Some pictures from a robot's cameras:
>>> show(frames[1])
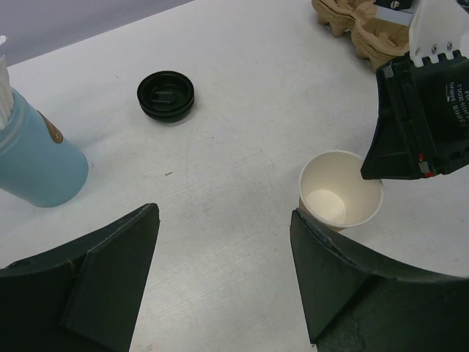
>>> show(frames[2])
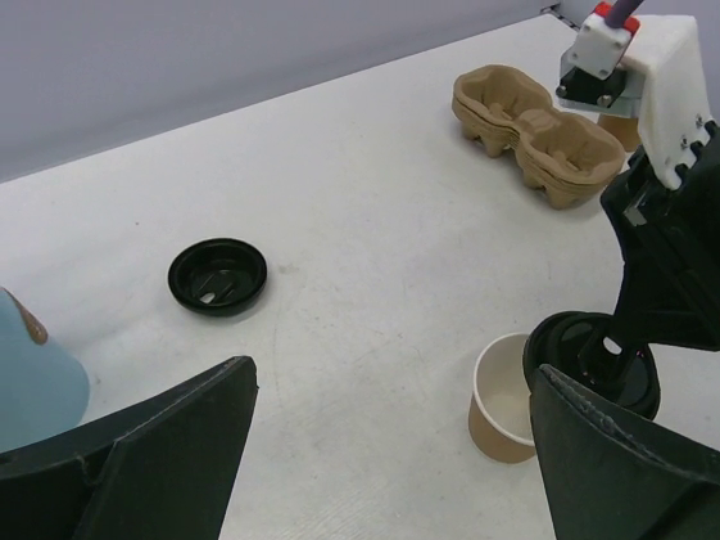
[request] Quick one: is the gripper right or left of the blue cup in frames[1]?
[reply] Right
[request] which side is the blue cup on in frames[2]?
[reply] Left
